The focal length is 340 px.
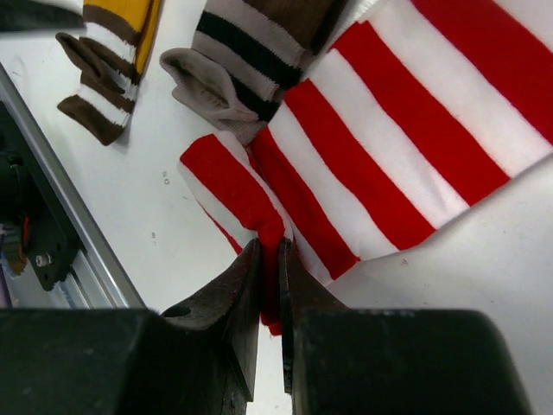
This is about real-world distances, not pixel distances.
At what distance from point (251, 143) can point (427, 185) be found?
7.9 cm

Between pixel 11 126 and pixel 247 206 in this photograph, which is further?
pixel 11 126

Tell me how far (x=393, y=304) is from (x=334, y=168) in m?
0.062

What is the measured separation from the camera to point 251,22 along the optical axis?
158 mm

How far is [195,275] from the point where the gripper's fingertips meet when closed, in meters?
0.078

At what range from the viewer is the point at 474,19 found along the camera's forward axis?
0.114 metres

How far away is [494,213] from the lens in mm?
119

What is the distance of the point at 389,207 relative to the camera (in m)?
0.129

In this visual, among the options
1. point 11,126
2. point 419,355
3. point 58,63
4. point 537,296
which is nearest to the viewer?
point 419,355

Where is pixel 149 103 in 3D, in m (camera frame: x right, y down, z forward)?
(-0.087, -0.066, 0.219)

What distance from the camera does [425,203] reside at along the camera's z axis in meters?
0.124

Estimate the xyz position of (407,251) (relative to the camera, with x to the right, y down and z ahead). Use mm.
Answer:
(50, 18, 137)

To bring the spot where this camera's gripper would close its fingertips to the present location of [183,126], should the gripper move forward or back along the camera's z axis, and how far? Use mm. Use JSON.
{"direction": "forward", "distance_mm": 54}

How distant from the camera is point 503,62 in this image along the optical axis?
0.364ft

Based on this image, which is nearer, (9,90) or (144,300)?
(144,300)

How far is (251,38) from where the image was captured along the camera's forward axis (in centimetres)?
15.8

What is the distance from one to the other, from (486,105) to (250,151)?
0.311 feet

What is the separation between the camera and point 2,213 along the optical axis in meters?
0.292

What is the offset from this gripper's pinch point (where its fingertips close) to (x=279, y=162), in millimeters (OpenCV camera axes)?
(3, -38, 1)

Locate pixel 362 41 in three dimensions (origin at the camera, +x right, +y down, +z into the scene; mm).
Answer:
(31, -64, 132)

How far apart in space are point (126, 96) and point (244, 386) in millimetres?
215

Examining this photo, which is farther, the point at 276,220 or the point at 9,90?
the point at 9,90

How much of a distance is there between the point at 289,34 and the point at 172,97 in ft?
0.306

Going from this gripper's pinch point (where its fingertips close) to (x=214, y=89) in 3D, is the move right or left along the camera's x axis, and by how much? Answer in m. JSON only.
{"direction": "left", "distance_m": 0.028}

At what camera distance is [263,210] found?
0.449 feet

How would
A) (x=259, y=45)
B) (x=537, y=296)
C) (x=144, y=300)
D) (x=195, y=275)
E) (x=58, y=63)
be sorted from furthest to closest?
(x=58, y=63) > (x=144, y=300) > (x=195, y=275) > (x=259, y=45) > (x=537, y=296)

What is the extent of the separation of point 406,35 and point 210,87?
9.2 cm
